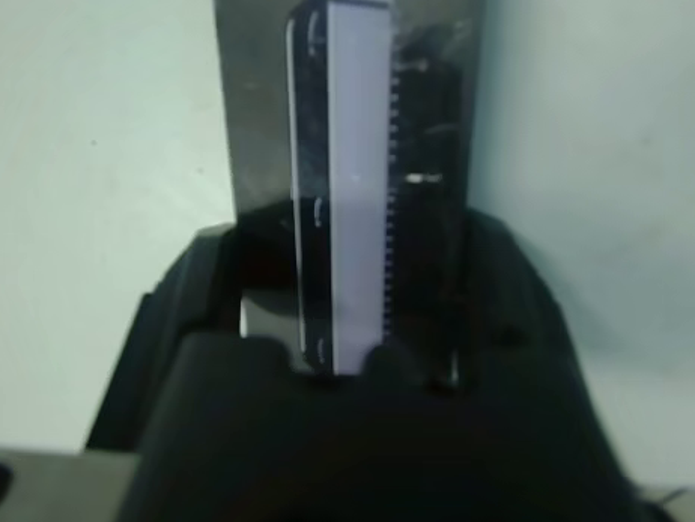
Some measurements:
What's the depth of the lid at (345,187) in this frame in centimeters? Round it. Digits only. -> 8
Which is nearer in depth, point (39,109) or point (560,256)? -> point (560,256)
I need to know which is nearer the camera, point (47,381) or point (414,227). -> point (414,227)
Tell me which of point (197,185) and point (671,214) sits nearer to the lens. -> point (671,214)
Tell me the distance from the camera to point (149,72). [centimeters] Round it. Digits only. -> 11
How far is the lid at (345,187) to point (47,381) in centimeters? Round it. Digits only. -> 15
